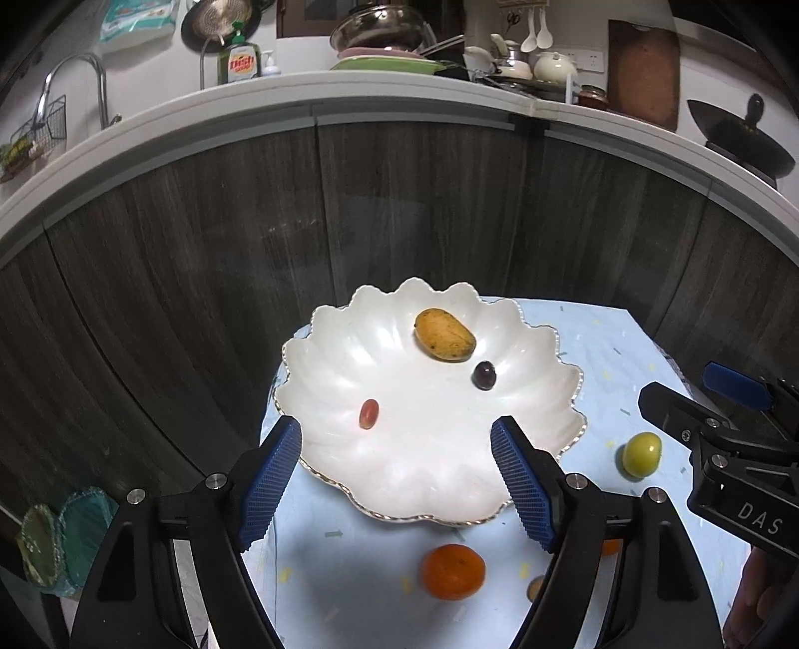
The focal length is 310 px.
In a 1x2 grid whose cells are indexed by decreasing x, which cell contains the green-yellow fruit at pixel (642, 453), column 1 or column 0?
column 0

Would a gripper nudging the green-yellow fruit at pixel (642, 453) straight to the image's vertical midline push it left or right?
left

